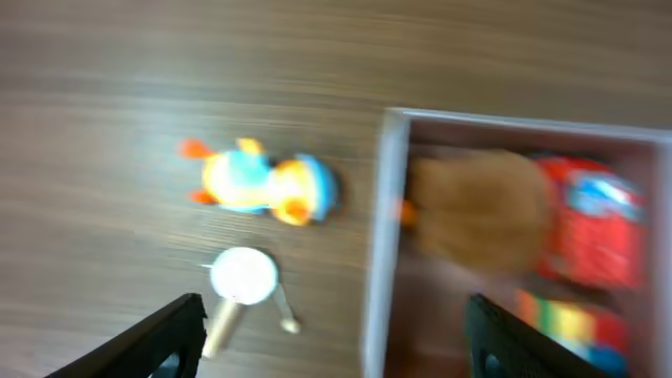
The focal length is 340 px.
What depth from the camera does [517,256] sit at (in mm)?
234

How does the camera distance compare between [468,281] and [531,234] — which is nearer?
[531,234]

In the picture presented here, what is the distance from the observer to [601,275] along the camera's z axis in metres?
0.23

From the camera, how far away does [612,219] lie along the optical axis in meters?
0.23

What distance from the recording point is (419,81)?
1.037 feet

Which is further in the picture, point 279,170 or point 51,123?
point 51,123

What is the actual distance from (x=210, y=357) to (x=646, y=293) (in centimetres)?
34.4

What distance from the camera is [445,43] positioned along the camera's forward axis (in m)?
0.32

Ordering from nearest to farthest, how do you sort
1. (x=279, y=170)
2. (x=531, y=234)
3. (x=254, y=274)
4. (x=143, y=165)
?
(x=531, y=234) → (x=279, y=170) → (x=254, y=274) → (x=143, y=165)

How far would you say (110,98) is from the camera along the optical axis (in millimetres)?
322

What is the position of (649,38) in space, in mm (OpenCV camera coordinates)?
(289, -140, 312)

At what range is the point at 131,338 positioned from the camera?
2.63 inches

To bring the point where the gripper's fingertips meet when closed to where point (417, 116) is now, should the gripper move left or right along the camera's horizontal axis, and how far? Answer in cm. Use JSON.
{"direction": "right", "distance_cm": 5.6}

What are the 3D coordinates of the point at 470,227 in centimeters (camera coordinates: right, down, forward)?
(9.2, 2.6, 23.3)

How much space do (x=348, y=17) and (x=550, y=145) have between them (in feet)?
0.69

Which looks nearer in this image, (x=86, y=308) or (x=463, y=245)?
(x=463, y=245)

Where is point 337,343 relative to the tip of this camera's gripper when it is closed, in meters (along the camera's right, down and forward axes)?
(0.002, 0.103, 0.207)

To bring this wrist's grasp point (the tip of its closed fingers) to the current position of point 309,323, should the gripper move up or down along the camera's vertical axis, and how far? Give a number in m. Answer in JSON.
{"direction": "down", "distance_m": 0.086}

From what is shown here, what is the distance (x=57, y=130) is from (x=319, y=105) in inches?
9.90

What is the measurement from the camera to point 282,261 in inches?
12.13

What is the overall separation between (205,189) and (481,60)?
0.28m

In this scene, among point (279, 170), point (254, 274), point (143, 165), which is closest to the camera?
point (279, 170)

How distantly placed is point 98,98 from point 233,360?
0.28 m

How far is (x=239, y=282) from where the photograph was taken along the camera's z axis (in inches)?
11.60

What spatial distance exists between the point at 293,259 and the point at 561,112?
279mm

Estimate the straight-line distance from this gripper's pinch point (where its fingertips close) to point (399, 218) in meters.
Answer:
0.17

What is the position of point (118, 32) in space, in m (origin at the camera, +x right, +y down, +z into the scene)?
(-0.211, -0.153, 0.326)
